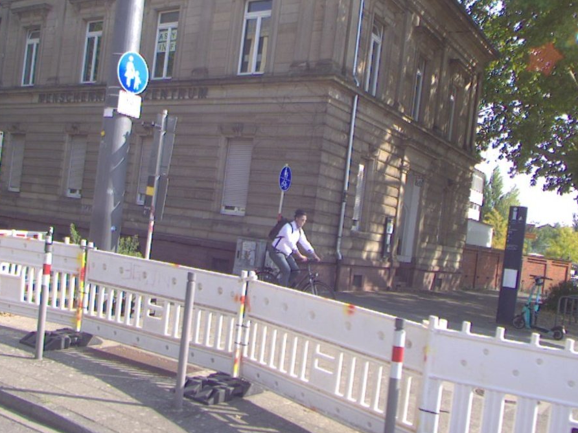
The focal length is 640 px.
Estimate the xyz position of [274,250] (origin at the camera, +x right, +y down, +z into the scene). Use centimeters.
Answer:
(-27, 59, 1141)

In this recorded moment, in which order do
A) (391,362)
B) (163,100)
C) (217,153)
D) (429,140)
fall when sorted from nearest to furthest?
(391,362)
(217,153)
(163,100)
(429,140)

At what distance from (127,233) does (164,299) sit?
45.2ft

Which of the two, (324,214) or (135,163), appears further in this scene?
(135,163)

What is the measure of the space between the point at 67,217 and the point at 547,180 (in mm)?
23821

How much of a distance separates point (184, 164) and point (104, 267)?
12.2m

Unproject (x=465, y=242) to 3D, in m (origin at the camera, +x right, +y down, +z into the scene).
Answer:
(8.25, 1.19, 30.64)

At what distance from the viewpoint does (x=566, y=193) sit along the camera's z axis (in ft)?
106

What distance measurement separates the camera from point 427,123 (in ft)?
75.4

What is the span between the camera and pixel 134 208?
65.2ft

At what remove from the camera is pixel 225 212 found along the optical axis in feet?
60.5

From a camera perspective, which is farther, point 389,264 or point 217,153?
point 389,264

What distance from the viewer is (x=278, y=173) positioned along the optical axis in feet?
56.5

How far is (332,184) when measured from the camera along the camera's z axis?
676 inches

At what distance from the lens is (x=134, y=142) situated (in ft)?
65.9

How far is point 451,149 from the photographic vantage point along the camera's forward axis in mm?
24634

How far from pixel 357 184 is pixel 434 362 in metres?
14.1

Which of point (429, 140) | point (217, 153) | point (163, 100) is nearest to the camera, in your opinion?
point (217, 153)

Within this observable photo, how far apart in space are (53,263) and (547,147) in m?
31.4

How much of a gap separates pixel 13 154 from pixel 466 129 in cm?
1795

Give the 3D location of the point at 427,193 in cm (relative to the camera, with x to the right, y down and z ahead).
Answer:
(490, -77, 2319)

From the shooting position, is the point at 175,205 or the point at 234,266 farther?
the point at 175,205

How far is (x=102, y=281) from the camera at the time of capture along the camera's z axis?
6918mm
